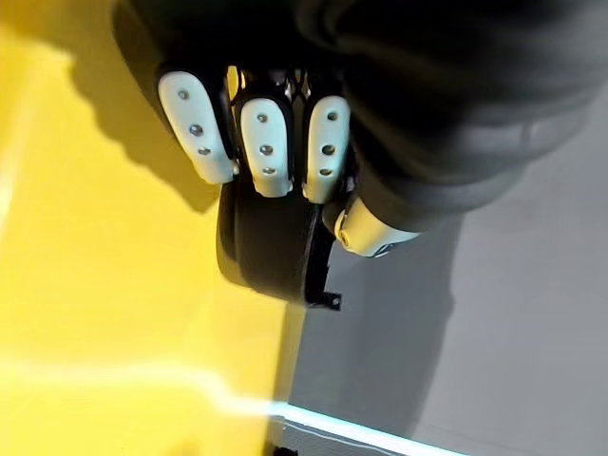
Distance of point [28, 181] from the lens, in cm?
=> 8.5 cm.
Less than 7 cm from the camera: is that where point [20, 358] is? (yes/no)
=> No.
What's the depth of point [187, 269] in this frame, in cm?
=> 15.2 cm.
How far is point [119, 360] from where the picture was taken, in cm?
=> 12.8 cm.
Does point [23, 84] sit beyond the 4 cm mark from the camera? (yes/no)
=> Yes.
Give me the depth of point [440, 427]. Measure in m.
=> 0.688 m.
